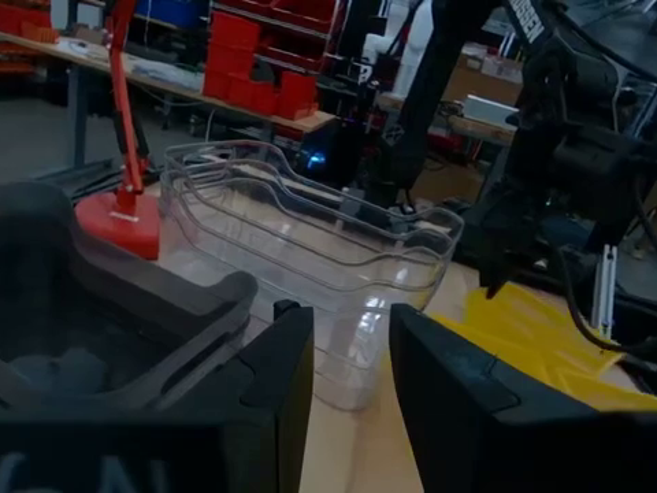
depth gap point (459,182) vs point (141,158) ... 2146 millimetres
point (635,312) camera range ... 757 millimetres
measured depth of point (297,32) ... 3595 millimetres
depth excess of point (89,325) over point (174,362) ... 146 millimetres
